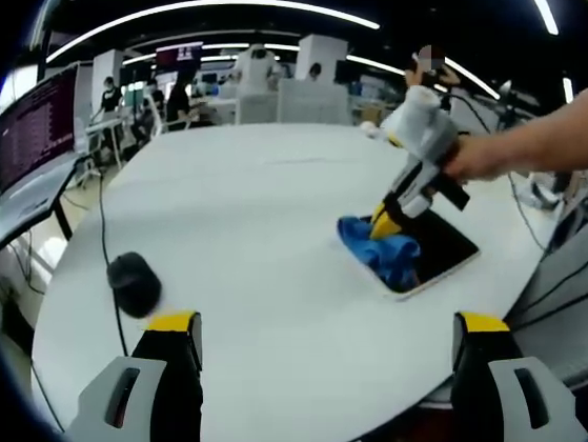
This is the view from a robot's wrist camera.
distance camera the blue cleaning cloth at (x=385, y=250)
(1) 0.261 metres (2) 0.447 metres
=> (1)
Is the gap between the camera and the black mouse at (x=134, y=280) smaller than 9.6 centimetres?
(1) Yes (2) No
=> (2)
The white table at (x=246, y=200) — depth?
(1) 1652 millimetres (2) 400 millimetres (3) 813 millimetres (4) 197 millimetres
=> (2)
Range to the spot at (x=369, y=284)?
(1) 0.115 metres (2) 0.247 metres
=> (2)
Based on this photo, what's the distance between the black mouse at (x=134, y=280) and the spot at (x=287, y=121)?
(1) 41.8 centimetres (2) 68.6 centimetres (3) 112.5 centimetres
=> (3)
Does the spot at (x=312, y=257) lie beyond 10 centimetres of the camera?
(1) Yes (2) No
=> (1)
